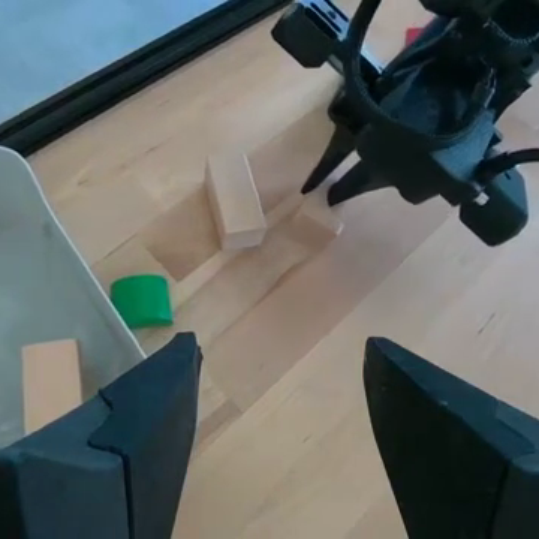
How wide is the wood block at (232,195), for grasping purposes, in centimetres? I'd say 3.4 centimetres.
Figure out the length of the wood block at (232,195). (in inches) Looks like 2.7 inches.
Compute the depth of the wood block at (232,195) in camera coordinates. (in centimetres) The depth is 33.6 centimetres.
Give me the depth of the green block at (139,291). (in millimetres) That's 313 millimetres.
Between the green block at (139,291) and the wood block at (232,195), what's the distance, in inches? About 3.6 inches apart.
